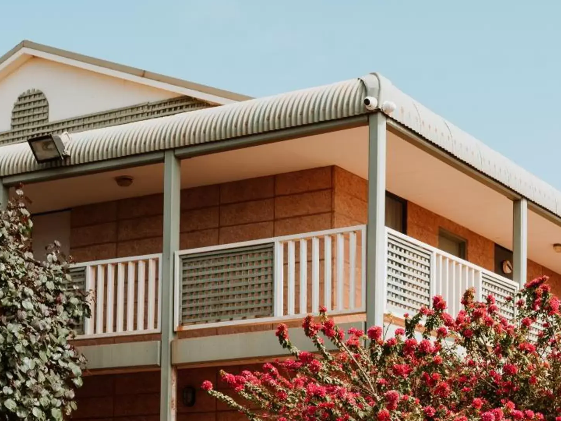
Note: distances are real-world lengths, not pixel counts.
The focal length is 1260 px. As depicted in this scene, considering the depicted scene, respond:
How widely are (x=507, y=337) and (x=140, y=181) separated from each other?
7995mm

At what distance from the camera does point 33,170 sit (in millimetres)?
15826

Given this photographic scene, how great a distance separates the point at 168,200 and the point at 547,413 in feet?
20.1

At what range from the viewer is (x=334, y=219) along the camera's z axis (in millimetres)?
15819

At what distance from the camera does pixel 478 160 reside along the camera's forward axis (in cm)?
1467

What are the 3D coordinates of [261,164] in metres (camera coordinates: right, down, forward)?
(-0.24, -0.57, 15.88)

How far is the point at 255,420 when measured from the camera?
9.93 m

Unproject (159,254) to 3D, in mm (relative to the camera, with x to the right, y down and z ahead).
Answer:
(-1448, 535, 15274)

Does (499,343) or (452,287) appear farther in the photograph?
(452,287)

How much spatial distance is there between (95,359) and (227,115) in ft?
11.2

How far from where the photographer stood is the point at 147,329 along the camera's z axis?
592 inches

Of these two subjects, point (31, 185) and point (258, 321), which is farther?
point (31, 185)

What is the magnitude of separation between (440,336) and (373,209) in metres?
3.28

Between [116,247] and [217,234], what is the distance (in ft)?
5.79

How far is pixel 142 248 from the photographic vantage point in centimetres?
1749

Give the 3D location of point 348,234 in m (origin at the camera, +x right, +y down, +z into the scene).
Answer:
(0.85, 0.30, 15.79)

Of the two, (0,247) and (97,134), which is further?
(97,134)

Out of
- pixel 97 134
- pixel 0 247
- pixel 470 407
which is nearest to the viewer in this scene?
pixel 470 407

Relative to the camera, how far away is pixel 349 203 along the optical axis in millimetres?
16211

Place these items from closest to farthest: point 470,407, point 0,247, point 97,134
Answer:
point 470,407 → point 0,247 → point 97,134

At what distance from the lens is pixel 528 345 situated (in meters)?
9.85

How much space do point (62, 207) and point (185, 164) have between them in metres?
3.19

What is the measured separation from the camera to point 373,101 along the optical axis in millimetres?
12835
